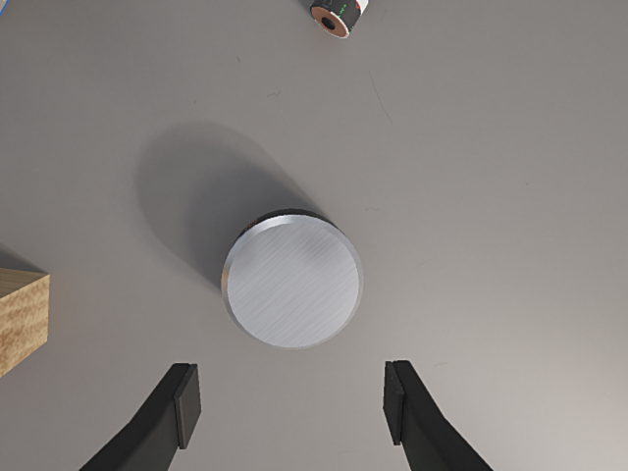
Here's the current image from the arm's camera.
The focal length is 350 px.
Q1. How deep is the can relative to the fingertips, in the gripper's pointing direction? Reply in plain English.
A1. About 8.6 cm.

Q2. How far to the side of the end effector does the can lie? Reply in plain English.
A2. Roughly 0.3 cm to the left.

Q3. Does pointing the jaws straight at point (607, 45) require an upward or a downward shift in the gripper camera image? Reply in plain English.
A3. That's a move up.

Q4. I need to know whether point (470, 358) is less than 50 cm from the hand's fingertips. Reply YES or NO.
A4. YES.

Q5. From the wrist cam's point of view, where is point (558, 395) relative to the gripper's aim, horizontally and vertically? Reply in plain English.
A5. Slide 21.0 cm to the right and 11.3 cm down.

